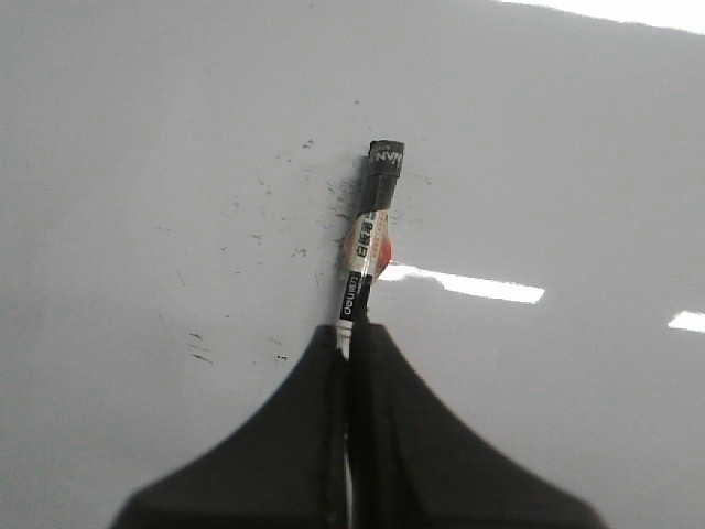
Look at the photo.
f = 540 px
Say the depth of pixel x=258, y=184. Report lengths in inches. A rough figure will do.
13
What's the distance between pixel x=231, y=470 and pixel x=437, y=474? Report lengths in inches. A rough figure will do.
1
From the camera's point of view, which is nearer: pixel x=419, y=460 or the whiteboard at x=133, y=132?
pixel x=419, y=460
